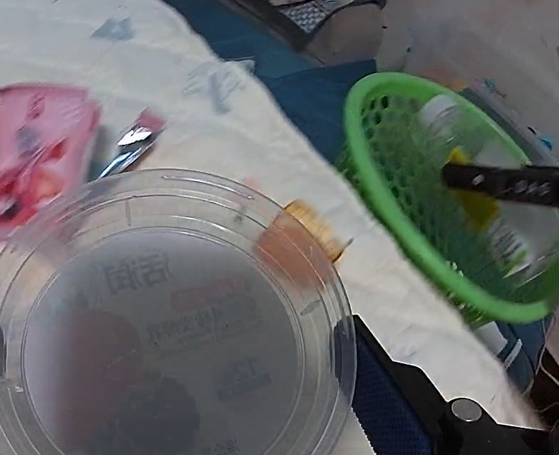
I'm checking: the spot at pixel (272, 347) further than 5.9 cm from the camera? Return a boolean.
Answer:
True
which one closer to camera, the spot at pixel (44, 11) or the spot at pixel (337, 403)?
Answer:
spot at pixel (337, 403)
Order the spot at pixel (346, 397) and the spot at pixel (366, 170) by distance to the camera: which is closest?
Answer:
spot at pixel (346, 397)
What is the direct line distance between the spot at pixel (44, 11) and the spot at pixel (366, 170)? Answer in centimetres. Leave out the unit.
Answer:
32.8
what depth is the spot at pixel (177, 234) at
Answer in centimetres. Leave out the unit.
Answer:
10.2
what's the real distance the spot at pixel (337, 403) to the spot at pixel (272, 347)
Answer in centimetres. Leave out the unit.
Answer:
2.2
